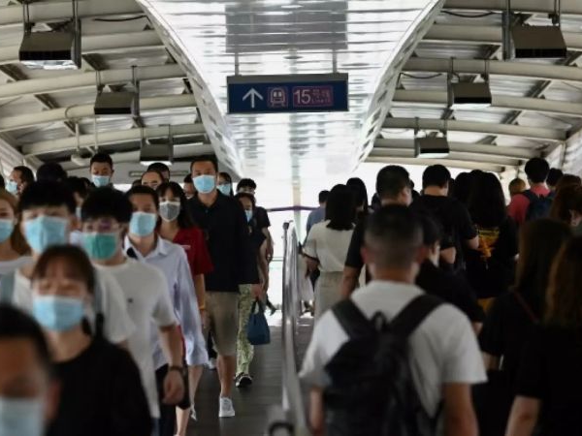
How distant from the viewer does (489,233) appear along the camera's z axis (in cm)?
831

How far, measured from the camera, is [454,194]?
9.08 metres

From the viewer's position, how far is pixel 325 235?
9.33 m

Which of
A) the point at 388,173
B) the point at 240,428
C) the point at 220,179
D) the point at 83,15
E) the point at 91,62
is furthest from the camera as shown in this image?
the point at 91,62

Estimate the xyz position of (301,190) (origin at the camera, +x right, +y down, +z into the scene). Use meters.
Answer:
(0.34, -0.93, 44.61)

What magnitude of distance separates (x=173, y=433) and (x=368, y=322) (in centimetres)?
279

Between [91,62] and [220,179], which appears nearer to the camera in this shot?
[220,179]

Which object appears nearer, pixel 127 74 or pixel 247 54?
pixel 247 54

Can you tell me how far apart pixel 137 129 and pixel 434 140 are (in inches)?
328

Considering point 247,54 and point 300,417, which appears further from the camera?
point 247,54

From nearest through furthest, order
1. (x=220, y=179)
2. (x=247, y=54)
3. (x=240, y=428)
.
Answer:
(x=240, y=428), (x=220, y=179), (x=247, y=54)

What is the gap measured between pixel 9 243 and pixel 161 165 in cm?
421

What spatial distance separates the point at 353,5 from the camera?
1417 cm

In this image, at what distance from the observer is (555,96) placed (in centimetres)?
3102

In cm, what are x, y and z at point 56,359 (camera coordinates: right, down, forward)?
(-72, 43, 405)

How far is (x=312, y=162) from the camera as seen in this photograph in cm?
3200

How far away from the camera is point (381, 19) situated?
15106 mm

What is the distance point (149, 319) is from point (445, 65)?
21.9 metres

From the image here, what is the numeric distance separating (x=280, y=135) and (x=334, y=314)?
21.5 m

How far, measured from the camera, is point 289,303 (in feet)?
22.7

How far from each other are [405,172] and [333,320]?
316 cm

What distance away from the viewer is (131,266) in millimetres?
5384

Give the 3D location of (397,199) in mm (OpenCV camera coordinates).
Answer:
(542, -97, 6792)
